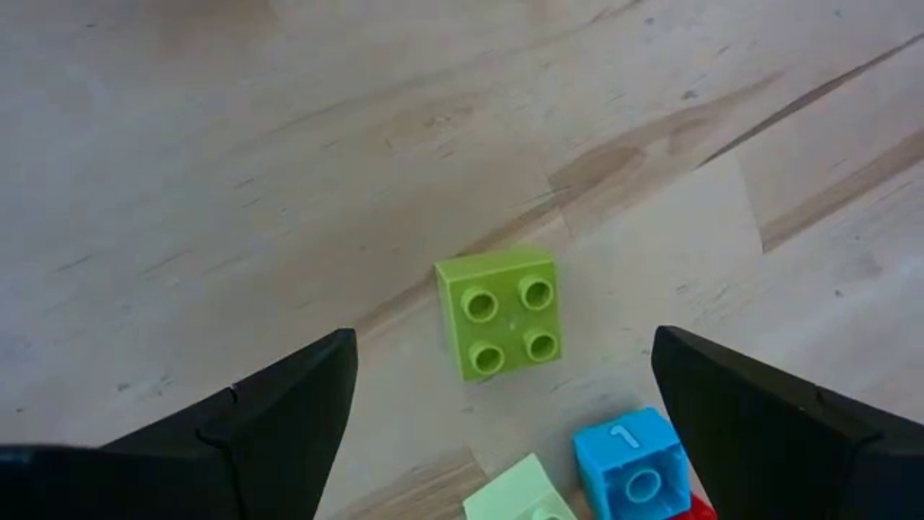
### A hand reaching in from which edge of the photo is less likely to knock the light blue numbered brick seen at <635, 461>, left or right?
left

### Does dragging the light blue numbered brick seen at <635, 461> rightward take it away from the middle of the image?
yes

